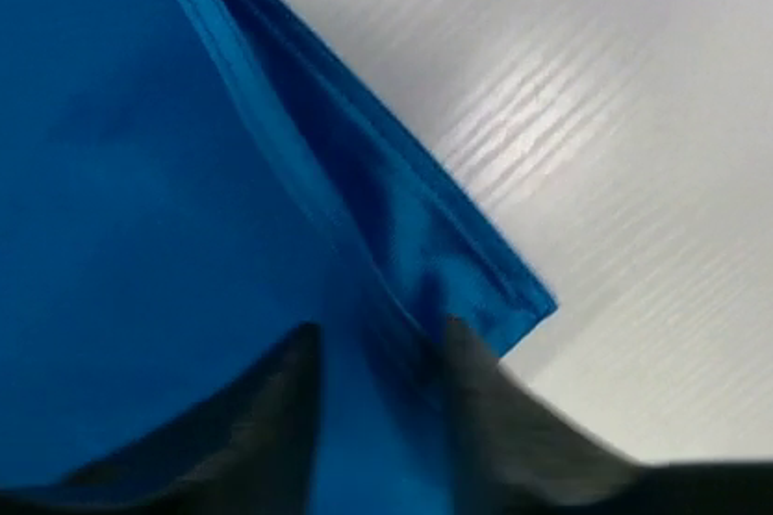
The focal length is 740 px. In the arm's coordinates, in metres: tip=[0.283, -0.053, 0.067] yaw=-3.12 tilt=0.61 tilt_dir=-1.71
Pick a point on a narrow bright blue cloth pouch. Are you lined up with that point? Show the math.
Narrow bright blue cloth pouch: pixel (95, 173)
Spot straight below the gripper: (370, 286)
Gap right in the image: about -0.063 m
Gap up in the image: about 0.029 m
Image right, in the arm's axes = (cos(yaw), sin(yaw)) = (cos(-3.12), sin(-3.12)) = (-1.000, -0.022)
Image up, in the arm's axes = (-sin(yaw), cos(yaw)) = (0.022, -1.000)
Move = gap right * image right + gap up * image up = -0.063 * (-1.000, -0.022) + 0.029 * (0.022, -1.000) = (0.064, -0.028) m
Target = tip + move = (0.283, -0.053) + (0.064, -0.028) = (0.347, -0.081) m
Length of the move = sqrt(0.064^2 + (-0.028)^2) = 0.070 m
Lined up (within 0.02 m)? 0.070 >= 0.02, so no
